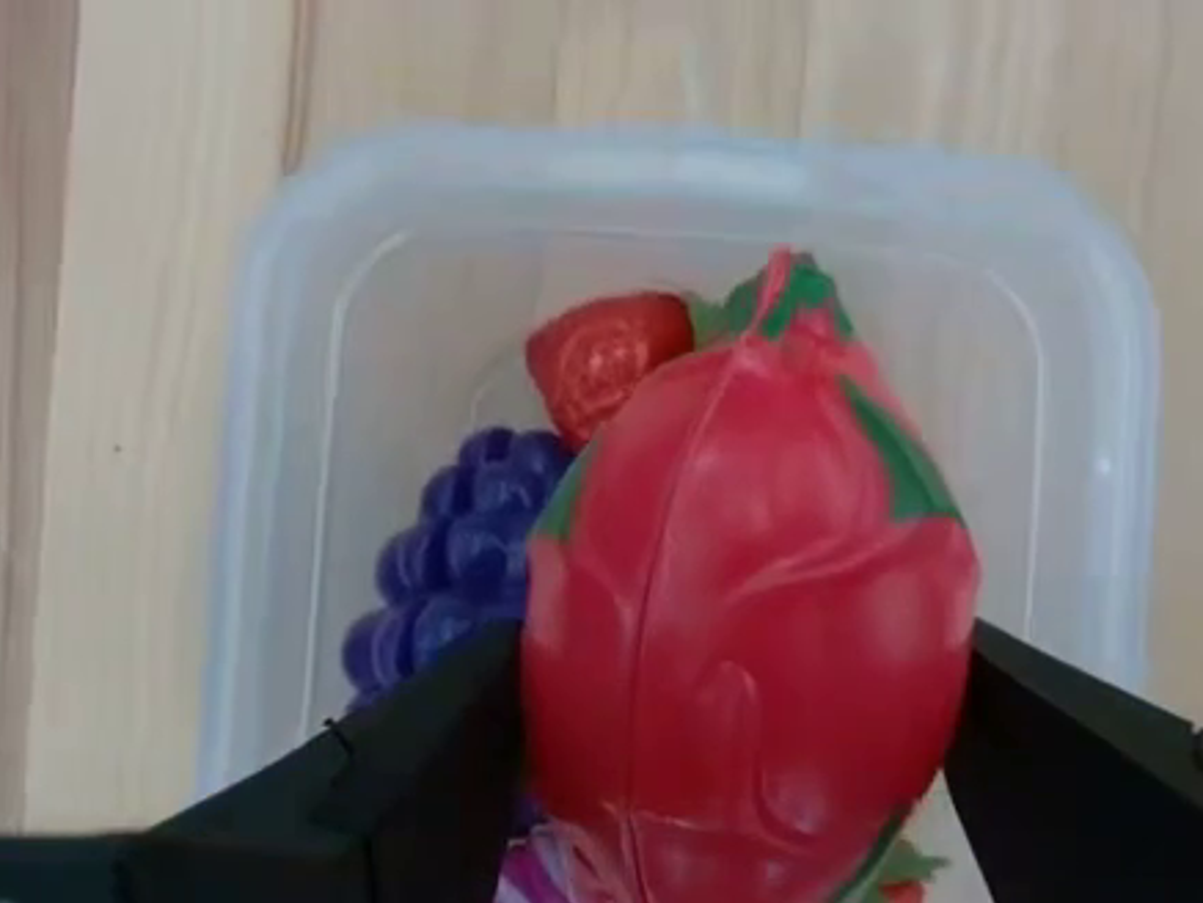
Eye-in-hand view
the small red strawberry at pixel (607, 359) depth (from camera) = 135 mm
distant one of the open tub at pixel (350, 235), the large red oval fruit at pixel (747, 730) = The open tub
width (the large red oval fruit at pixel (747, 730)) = 47 mm
